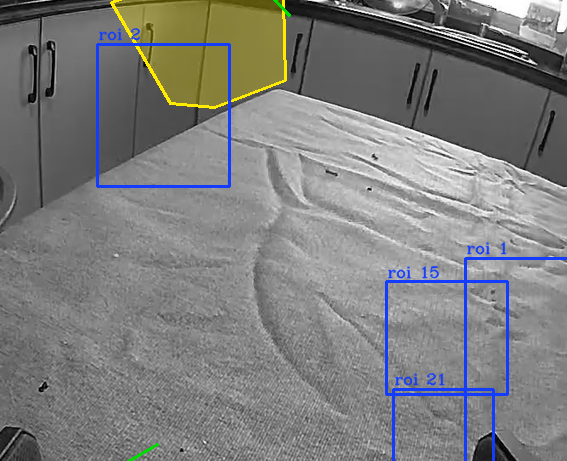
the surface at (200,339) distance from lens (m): 0.25
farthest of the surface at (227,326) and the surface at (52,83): surface at (52,83)
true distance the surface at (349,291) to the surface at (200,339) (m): 0.10
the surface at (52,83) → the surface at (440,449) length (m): 1.10
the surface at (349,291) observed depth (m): 0.31
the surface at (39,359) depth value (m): 0.21
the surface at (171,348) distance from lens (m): 0.24
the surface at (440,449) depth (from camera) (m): 0.21
